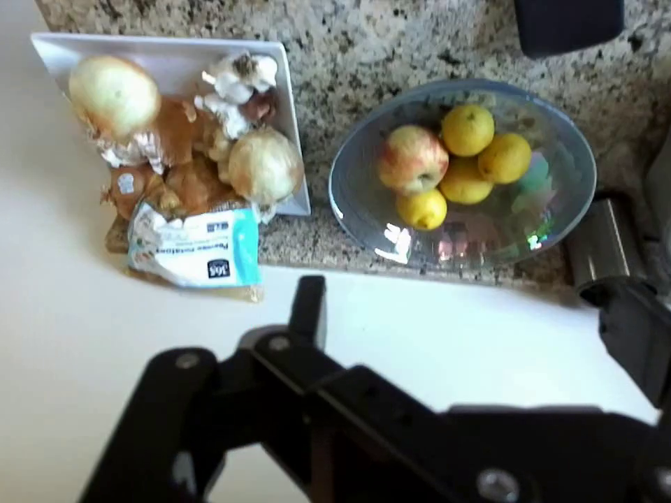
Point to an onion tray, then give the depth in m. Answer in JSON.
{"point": [295, 133], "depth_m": 0.621}
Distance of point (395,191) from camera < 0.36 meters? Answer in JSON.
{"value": false}
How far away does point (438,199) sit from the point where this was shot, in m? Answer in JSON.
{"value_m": 0.626}
